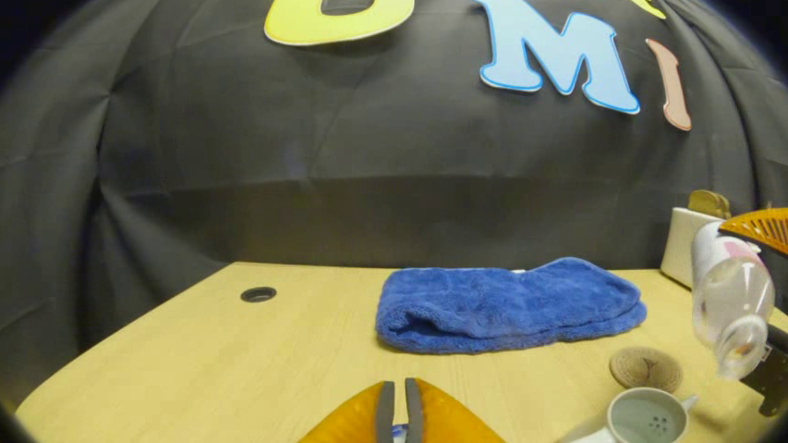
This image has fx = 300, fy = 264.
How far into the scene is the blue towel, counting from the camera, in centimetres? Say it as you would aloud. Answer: thirty-one centimetres
